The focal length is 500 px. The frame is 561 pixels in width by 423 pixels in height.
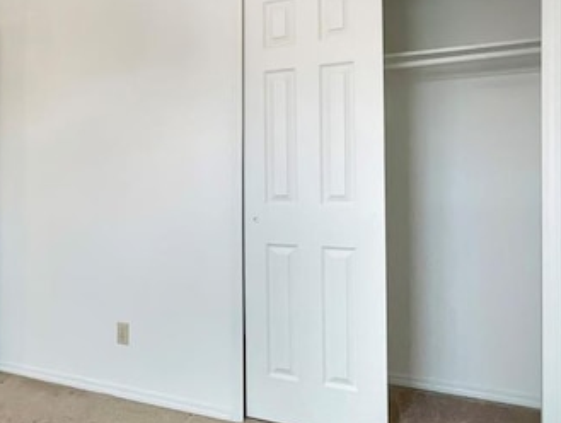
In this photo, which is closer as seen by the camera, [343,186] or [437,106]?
[343,186]

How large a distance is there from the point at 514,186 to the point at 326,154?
3.70 ft

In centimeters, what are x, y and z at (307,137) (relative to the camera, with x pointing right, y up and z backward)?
(11, 34, -231)

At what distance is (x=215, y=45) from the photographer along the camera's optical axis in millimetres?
2376

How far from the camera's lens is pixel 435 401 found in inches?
113

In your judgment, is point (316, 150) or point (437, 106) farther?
point (437, 106)

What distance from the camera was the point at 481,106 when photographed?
283cm

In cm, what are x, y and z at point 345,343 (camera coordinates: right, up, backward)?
(27, -57, -235)

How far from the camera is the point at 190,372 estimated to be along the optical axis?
2.53 m

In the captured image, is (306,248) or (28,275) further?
(28,275)

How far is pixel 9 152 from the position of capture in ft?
9.19

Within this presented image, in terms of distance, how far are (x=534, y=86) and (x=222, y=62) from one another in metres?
1.60

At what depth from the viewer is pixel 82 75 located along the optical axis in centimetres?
261

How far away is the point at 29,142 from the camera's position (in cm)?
275

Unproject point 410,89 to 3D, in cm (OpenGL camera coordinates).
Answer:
(71, 70, -293)

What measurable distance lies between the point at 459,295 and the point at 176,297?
154 cm

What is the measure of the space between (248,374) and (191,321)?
1.20ft

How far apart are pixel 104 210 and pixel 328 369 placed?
1.37m

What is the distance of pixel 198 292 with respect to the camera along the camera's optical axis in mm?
2495

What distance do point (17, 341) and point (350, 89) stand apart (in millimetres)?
2356

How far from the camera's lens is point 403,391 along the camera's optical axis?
9.84ft
